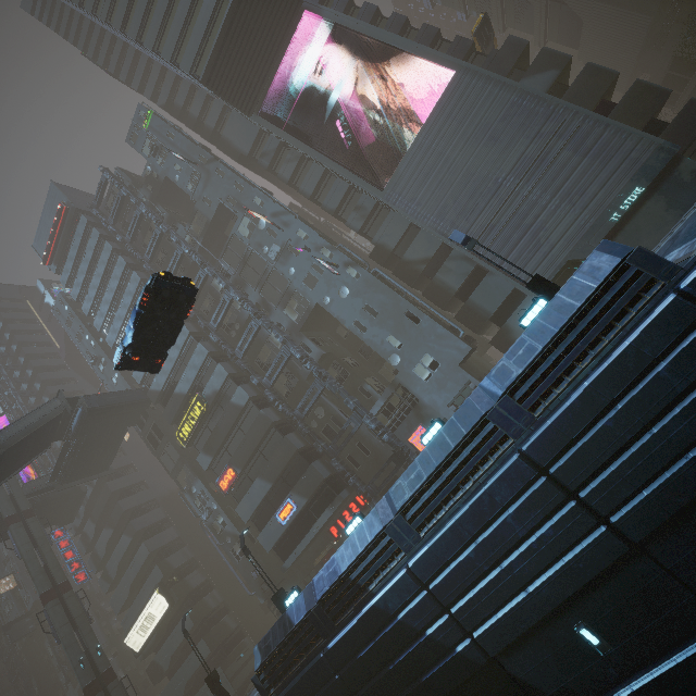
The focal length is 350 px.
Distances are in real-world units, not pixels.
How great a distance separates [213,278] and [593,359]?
32562 millimetres

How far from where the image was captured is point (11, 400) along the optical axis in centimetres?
5431

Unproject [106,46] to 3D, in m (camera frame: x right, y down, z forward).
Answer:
(-30.77, -38.37, 44.25)

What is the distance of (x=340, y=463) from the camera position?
26234 mm

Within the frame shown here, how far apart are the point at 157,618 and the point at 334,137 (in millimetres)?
59749

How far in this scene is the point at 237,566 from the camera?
105 ft

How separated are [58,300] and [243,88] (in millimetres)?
37215

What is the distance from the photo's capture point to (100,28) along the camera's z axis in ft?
147

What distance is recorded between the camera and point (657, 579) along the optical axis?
948cm

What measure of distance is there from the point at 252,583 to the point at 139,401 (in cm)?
2033

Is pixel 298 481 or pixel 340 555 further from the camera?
pixel 298 481

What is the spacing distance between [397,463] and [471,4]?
59.9 metres

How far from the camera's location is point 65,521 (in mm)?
43188

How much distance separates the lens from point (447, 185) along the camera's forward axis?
22.3 meters

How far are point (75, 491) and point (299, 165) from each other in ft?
149

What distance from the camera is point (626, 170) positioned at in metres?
18.1

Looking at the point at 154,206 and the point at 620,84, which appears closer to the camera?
the point at 154,206

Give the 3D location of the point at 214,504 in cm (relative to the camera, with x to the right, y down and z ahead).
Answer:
(-1263, 1480, 3300)

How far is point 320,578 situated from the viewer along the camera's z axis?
1545cm

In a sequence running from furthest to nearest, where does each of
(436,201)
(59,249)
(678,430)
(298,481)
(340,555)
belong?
(59,249) > (298,481) > (436,201) > (340,555) > (678,430)

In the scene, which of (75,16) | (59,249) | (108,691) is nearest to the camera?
(108,691)

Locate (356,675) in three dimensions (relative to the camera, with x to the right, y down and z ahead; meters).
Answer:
(0.32, 12.90, 13.69)

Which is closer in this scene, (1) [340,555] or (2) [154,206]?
(1) [340,555]
